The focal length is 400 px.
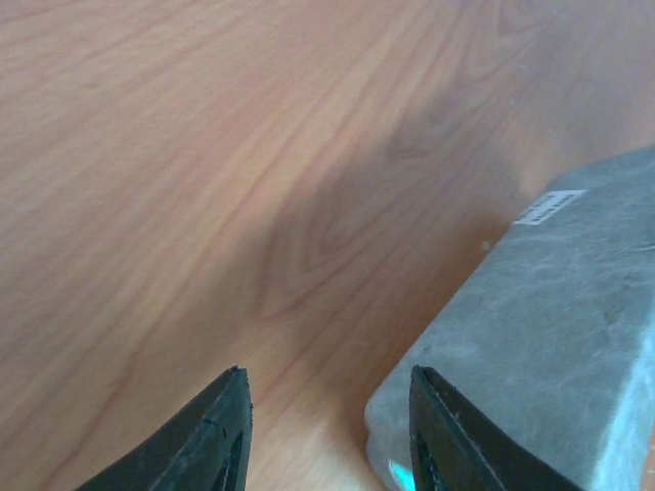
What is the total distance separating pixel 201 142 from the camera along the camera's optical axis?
14.4 centimetres

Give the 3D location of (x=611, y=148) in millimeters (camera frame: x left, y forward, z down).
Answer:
(-199, 275, -68)

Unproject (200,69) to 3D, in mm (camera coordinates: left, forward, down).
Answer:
(48, 153, -68)

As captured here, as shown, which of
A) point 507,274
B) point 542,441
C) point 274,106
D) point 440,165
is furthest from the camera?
point 440,165

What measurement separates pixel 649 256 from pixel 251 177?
127 millimetres

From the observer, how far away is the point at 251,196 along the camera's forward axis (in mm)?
147

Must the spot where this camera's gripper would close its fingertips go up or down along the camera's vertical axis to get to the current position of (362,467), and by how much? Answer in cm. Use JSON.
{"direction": "down", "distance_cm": 4.1}

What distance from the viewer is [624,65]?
0.322 meters

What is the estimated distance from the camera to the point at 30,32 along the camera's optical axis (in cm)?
12.9

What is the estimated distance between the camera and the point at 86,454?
0.106 metres

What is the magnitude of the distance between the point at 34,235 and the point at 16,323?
0.082 feet

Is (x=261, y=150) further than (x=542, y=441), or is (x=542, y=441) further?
(x=261, y=150)

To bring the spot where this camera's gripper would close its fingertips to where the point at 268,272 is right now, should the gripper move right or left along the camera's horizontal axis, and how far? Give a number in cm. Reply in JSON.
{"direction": "left", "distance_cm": 2.1}

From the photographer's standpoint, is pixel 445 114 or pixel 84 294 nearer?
pixel 84 294

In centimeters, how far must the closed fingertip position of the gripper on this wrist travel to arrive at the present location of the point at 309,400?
4.5

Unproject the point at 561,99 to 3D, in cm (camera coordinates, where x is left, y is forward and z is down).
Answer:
(-15.8, 26.4, -9.8)

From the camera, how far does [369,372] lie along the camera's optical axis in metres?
0.149

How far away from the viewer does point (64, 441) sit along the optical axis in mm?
105

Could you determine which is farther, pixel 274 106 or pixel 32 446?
pixel 274 106

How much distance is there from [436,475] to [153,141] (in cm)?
12.9

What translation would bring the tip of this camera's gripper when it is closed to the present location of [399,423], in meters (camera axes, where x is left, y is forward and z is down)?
(-0.019, 0.013, 0.013)

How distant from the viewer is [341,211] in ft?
0.534

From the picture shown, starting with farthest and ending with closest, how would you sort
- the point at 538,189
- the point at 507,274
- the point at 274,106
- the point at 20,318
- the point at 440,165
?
the point at 538,189 → the point at 440,165 → the point at 274,106 → the point at 507,274 → the point at 20,318

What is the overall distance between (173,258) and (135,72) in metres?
0.069

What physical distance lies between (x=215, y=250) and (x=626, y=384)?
11.7cm

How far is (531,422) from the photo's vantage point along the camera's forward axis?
8.8 cm

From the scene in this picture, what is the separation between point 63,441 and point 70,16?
0.135 metres
